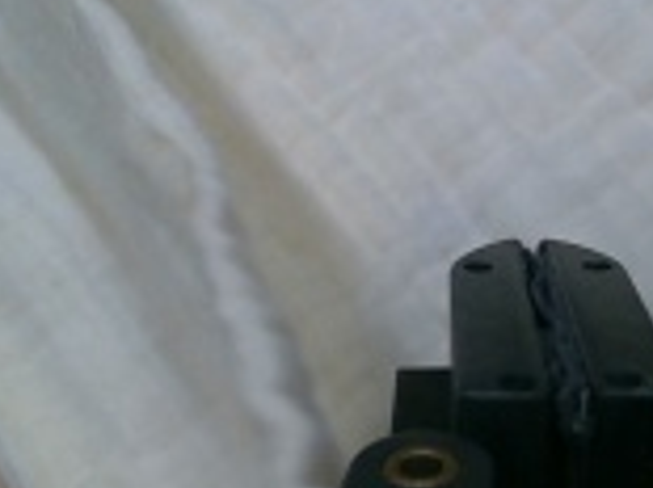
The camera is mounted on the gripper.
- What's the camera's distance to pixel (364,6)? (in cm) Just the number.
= 16.9
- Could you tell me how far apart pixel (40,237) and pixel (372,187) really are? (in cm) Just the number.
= 5.7
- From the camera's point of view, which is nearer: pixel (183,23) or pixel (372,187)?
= pixel (372,187)
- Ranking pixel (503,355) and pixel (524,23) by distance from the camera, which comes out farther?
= pixel (524,23)
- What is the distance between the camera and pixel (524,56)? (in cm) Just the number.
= 15.6
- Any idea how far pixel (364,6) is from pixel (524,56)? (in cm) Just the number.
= 3.2
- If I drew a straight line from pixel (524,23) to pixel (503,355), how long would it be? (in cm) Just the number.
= 9.6
